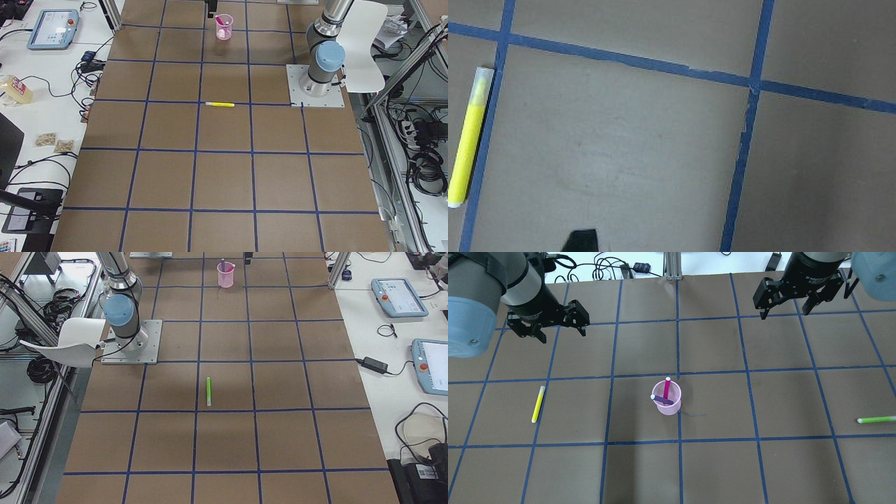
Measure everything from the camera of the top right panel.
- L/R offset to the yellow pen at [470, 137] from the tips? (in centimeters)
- left 24 cm
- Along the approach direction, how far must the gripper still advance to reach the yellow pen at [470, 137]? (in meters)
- 0.30 m
